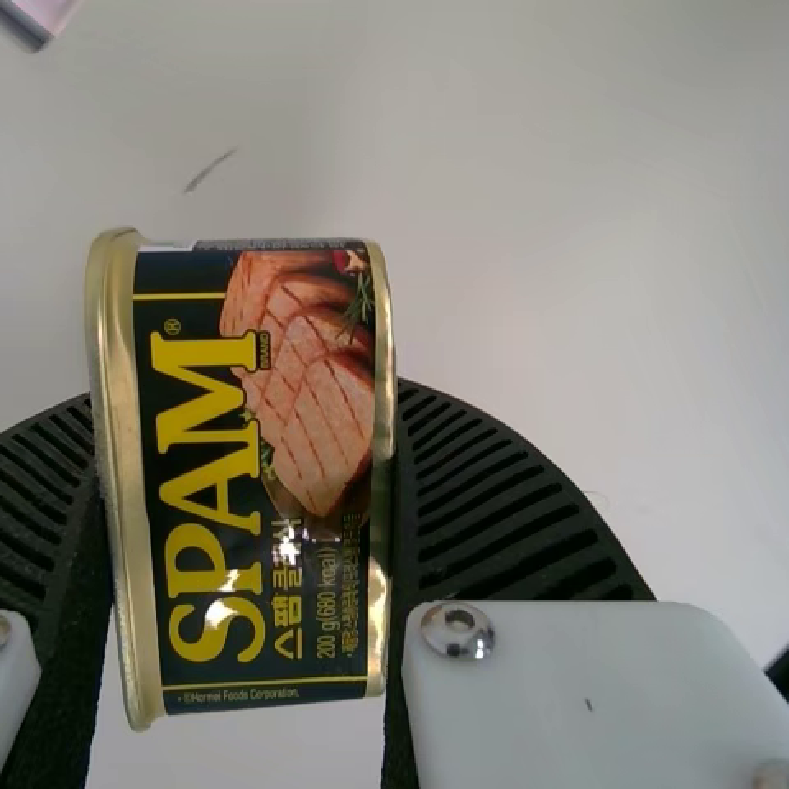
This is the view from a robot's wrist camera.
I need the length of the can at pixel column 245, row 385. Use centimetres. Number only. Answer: 7.9
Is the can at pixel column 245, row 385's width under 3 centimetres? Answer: No.
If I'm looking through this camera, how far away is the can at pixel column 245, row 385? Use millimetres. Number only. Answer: 100
